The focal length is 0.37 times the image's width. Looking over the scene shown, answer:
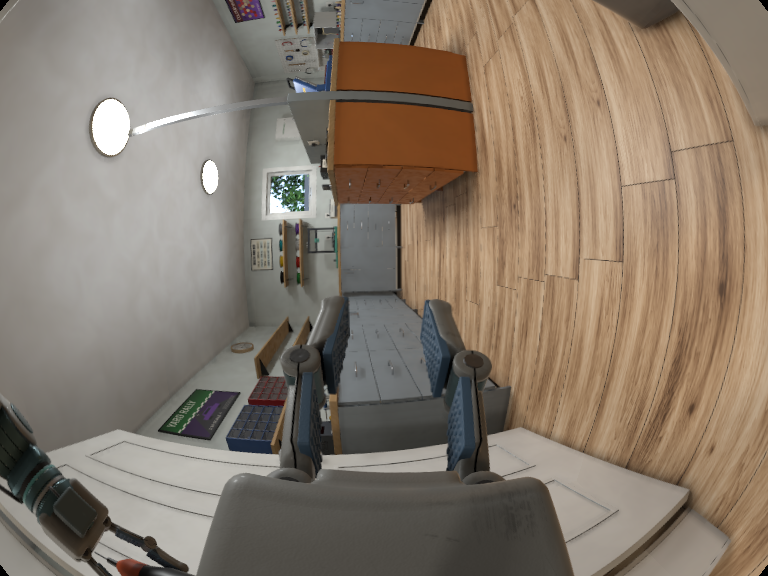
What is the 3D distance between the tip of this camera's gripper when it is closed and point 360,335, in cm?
204.6

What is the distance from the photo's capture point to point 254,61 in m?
3.06

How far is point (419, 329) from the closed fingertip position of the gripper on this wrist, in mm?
2194

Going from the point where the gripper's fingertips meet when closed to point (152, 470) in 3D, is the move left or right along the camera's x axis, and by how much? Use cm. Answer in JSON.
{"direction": "left", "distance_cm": 81.8}

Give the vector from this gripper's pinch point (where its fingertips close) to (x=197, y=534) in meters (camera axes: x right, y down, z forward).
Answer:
(-0.443, 0.562, 0.253)

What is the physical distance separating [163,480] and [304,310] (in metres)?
3.82

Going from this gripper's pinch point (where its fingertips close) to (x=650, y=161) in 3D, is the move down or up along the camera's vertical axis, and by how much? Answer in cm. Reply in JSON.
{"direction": "up", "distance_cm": 36.4}

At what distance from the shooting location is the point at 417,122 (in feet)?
4.80

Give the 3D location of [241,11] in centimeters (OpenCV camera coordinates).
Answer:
(-169.0, -327.9, 192.0)

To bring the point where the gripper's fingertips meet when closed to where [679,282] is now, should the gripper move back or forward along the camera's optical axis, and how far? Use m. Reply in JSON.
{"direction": "forward", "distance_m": 0.300}

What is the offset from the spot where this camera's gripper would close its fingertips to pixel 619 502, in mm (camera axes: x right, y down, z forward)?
(581, 508, 249)

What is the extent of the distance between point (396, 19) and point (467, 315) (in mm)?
3008

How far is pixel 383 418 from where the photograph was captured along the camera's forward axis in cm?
119.0

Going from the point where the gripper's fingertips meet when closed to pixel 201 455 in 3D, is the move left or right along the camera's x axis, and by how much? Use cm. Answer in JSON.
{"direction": "left", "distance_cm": 74.3}

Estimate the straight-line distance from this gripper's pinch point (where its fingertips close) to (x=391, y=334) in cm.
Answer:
205.8

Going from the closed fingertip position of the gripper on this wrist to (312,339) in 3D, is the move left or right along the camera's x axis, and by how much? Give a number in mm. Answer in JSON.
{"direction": "left", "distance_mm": 29}

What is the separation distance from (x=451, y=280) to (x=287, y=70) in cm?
422.2

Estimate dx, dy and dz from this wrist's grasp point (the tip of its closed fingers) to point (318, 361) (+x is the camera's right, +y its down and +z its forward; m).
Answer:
(-0.024, 0.004, -0.037)

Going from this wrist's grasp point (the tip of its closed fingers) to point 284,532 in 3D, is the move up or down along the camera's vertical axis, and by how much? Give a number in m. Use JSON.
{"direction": "down", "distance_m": 0.021}

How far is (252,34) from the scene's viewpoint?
2.43m
